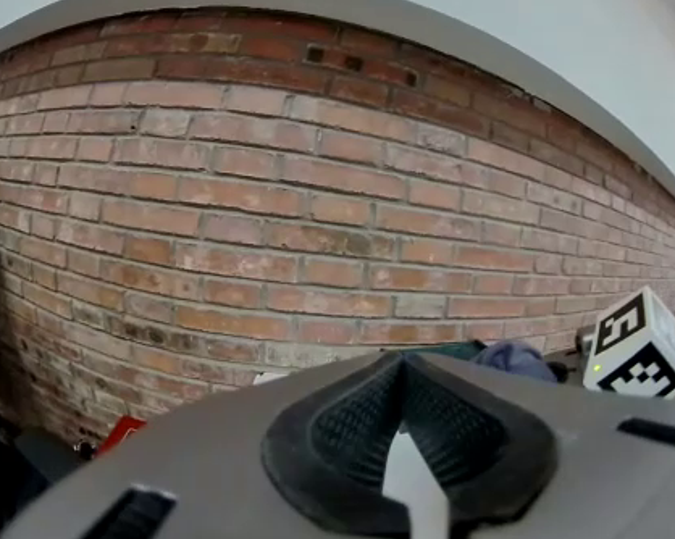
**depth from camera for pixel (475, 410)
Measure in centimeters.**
6.0 centimeters.

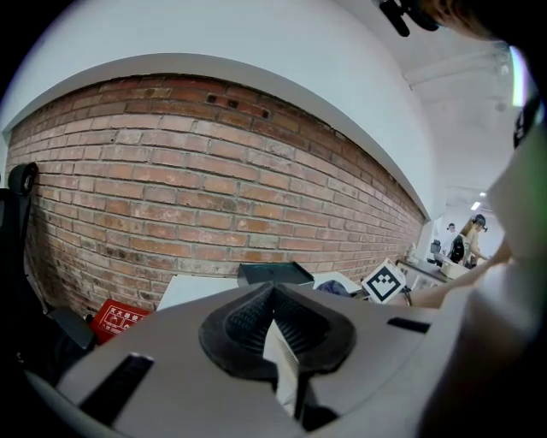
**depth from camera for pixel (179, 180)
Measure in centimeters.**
34.5 centimeters.

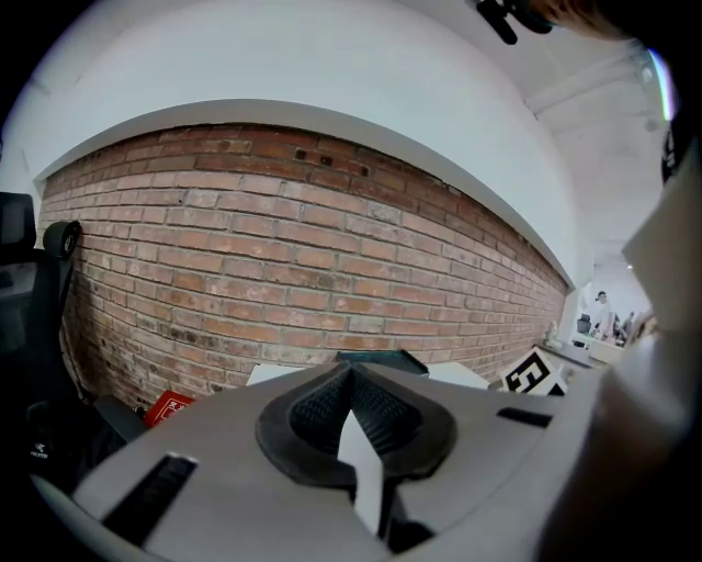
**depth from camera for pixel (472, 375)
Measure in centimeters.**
53.4 centimeters.

